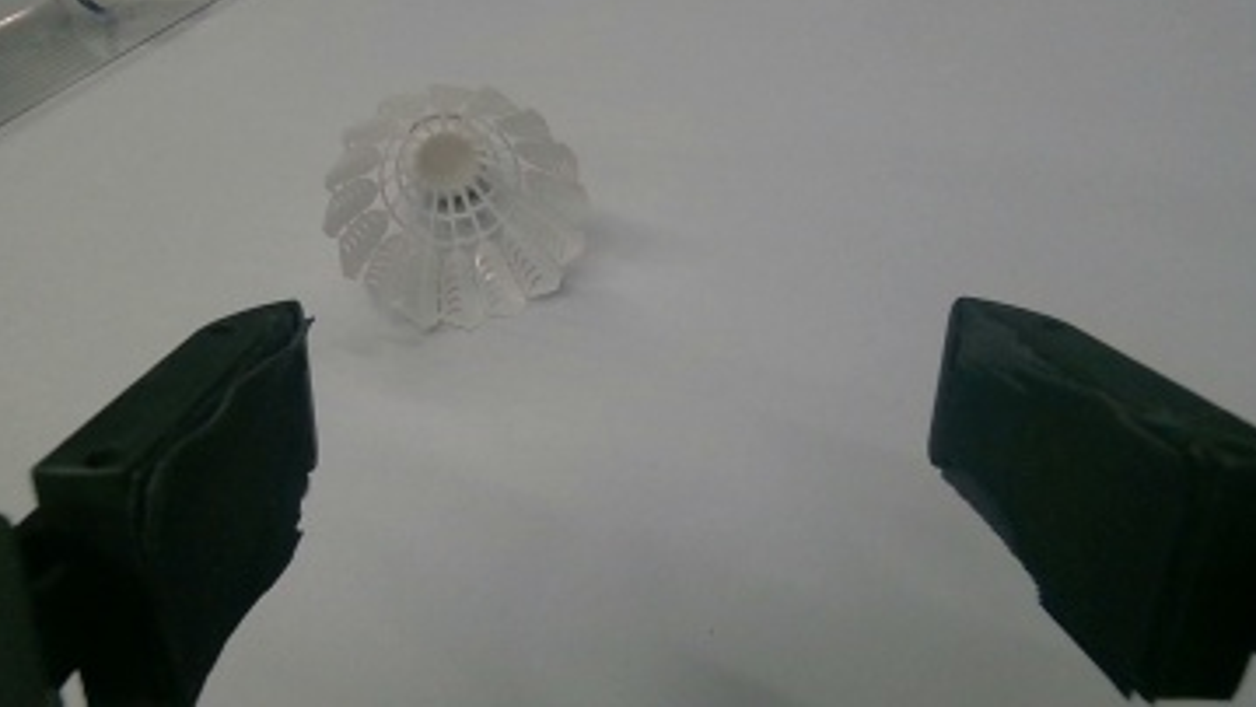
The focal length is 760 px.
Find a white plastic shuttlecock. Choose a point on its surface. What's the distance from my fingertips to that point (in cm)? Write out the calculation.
Where the fingertips would meet: at (618, 331), depth ~ 11.2 cm
White plastic shuttlecock: at (460, 204), depth ~ 19.5 cm
Forward = object depth - fingertip depth = 19.5 - 11.2 = 8.3 cm
Right of the fingertips ~ -3.4 cm
Down from the fingertips ~ -2.8 cm
Straight-line distance = sqrt(forward**2 + right**2 + down**2) = sqrt(8.3**2 + (-3.4)**2 + (-2.8)**2) = 9.4 cm
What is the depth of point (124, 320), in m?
0.23
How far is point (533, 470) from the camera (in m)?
0.17
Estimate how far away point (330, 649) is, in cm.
14.4
